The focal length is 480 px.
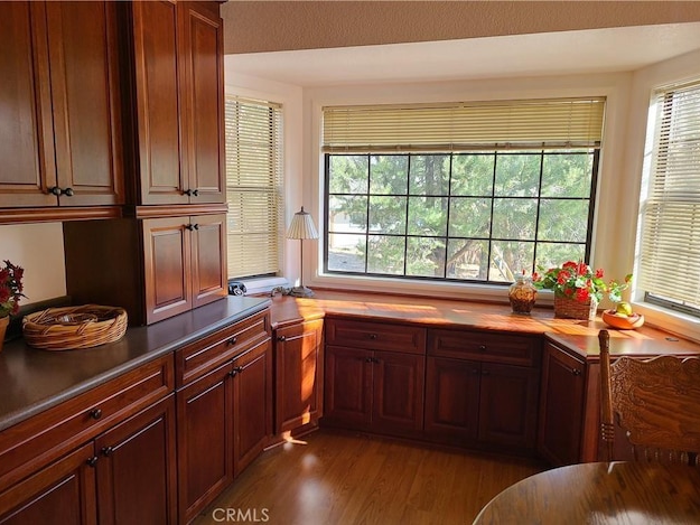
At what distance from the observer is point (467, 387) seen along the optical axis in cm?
279

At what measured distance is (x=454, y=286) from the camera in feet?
11.0

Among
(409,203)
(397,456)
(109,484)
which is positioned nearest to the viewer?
(109,484)

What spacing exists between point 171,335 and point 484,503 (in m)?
1.72

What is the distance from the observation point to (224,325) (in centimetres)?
222

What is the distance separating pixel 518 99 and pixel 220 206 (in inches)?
78.6

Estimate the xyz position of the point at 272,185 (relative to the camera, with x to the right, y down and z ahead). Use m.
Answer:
(-0.55, -0.55, 3.44)

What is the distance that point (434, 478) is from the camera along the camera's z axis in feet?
8.64

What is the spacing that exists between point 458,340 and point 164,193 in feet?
5.75

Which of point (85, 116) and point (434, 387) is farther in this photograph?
point (434, 387)

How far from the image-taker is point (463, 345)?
277 centimetres

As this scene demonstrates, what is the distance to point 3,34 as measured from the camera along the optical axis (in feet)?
4.80

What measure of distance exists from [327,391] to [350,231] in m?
1.20

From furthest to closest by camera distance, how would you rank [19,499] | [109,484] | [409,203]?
[409,203] → [109,484] → [19,499]

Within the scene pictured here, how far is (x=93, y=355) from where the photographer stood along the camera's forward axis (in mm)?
1708

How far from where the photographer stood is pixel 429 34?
7.70ft

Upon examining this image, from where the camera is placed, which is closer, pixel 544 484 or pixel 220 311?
pixel 544 484

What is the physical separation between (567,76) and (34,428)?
321 centimetres

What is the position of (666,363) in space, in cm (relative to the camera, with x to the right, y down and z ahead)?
(105, 33, 161)

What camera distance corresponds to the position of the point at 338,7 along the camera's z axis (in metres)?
2.40

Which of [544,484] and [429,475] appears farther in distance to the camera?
[429,475]

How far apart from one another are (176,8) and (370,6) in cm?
90

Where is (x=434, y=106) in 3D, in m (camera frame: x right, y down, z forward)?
(0.57, -1.05, 3.28)
